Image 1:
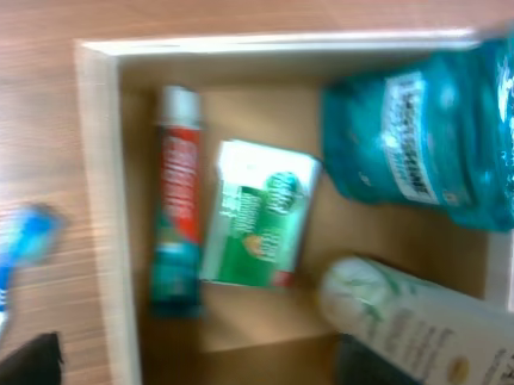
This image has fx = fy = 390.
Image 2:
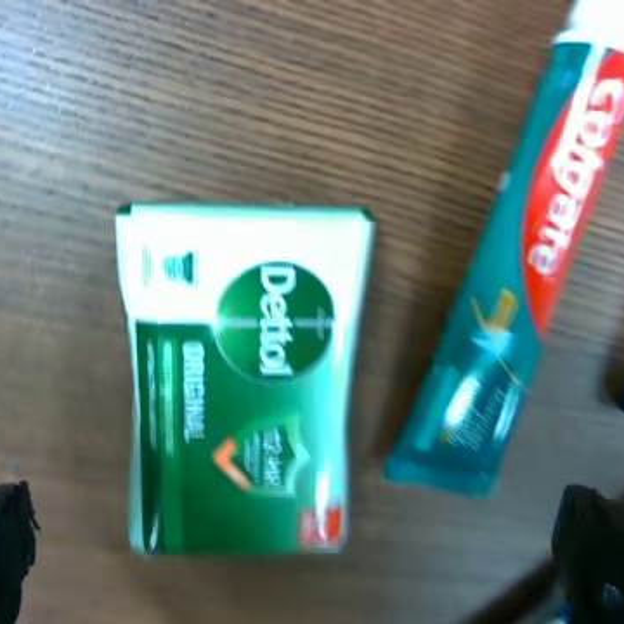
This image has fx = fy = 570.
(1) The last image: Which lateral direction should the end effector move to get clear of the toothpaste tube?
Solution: left
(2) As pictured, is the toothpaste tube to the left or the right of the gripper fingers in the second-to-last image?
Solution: left
